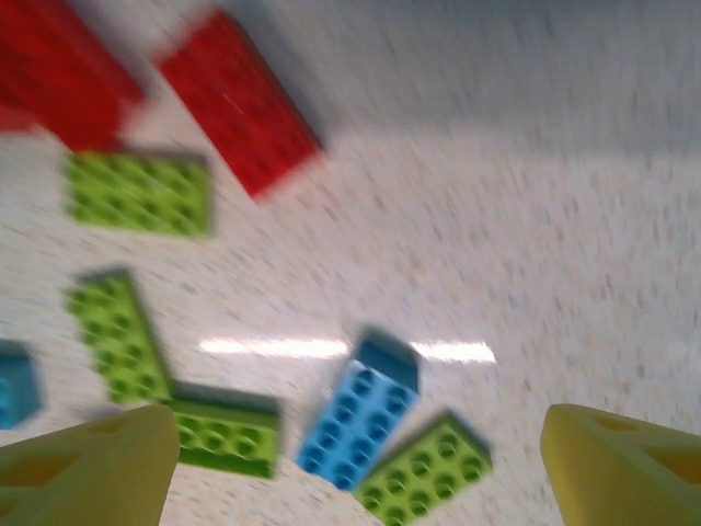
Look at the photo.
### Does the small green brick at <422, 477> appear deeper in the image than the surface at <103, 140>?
Yes.

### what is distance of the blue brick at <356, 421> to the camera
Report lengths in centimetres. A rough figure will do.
The distance between the lens and the blue brick at <356, 421> is 19 centimetres.

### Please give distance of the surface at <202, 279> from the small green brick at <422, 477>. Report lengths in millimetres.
As the crow flies, the surface at <202, 279> to the small green brick at <422, 477> is 138 millimetres.

